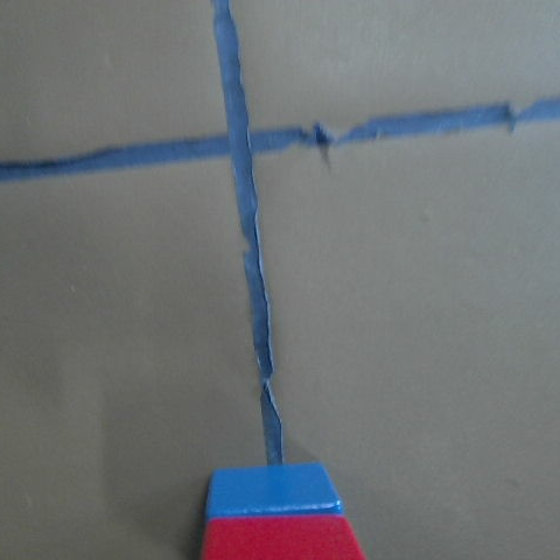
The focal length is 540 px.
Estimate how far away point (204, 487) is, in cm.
24.0
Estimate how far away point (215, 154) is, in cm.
24.2
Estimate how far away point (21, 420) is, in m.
0.236
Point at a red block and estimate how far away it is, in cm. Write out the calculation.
Location: (282, 537)
Endpoints: (204, 537), (355, 537)
Apparent size = 355 - 204 = 151 px
Real size: about 5.0 cm
Distance from the camera = focal length * real size / apparent size = 540 * 5.0 / 151 = 17.9 cm
